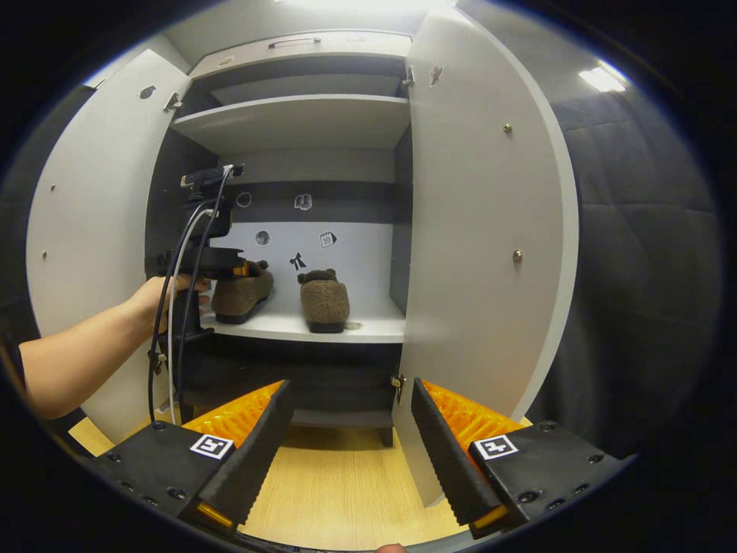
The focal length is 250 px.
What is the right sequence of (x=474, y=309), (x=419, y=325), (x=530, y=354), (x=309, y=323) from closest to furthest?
(x=530, y=354) → (x=474, y=309) → (x=419, y=325) → (x=309, y=323)

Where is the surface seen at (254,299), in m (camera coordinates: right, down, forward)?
(-0.193, 0.045, 0.383)

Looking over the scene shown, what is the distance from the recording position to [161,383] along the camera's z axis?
0.30 m

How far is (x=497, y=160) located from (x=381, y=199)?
18.94 inches

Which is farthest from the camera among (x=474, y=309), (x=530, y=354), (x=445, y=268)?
(x=445, y=268)

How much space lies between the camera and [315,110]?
354 millimetres

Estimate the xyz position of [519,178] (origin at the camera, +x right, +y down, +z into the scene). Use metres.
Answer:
(0.089, -0.065, 0.113)

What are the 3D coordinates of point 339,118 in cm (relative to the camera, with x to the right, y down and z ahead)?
(-5.2, -35.7, 39.2)

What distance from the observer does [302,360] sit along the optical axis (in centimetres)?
54.9

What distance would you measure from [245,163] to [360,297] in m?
0.52

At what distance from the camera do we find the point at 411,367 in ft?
1.00

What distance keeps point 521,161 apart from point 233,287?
1.290ft

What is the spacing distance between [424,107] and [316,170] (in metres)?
0.38

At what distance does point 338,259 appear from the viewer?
1.997 feet

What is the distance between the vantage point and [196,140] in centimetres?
38.0

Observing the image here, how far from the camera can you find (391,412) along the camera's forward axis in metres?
0.38

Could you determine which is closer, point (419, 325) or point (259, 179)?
point (419, 325)

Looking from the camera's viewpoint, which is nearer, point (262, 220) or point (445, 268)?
point (445, 268)

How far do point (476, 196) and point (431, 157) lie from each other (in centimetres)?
12.2

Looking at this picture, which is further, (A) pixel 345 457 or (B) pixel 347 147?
(B) pixel 347 147

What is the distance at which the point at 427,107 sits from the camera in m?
0.24

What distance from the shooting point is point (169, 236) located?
37.2 cm

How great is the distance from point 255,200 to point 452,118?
0.54 m
